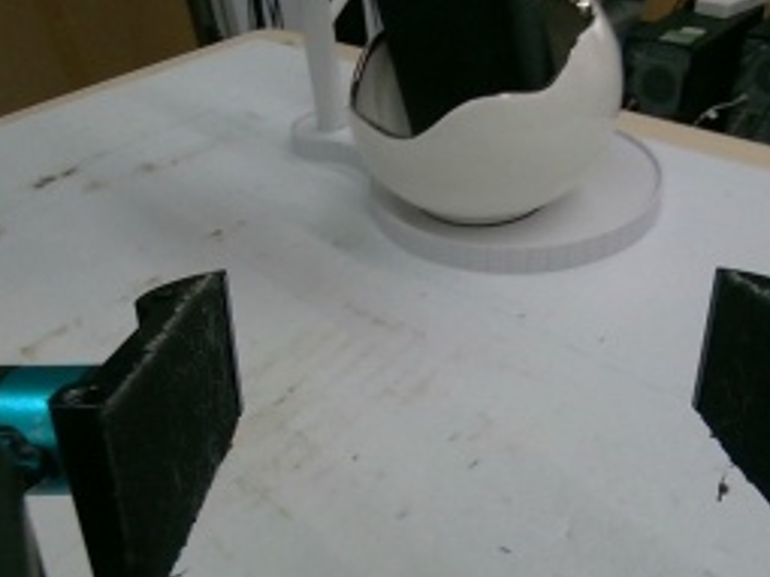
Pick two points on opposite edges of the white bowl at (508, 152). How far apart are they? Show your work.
True span: about 12.5 cm
Opposite edges: (361, 152), (621, 75)
Span in pixels = sqrt((621 - 361)^2 + (152 - 75)^2) = 271 px
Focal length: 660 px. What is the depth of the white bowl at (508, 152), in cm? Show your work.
Distance from the camera = focal length * true span / span in pixels = 660 * 12.5 / 271 = 30.4 cm
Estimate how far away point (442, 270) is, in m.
0.333
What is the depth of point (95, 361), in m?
0.302
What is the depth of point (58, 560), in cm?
22.3
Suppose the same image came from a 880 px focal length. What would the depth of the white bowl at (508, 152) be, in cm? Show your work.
Distance from the camera = focal length * true span / span in pixels = 880 * 12.5 / 271 = 40.6 cm
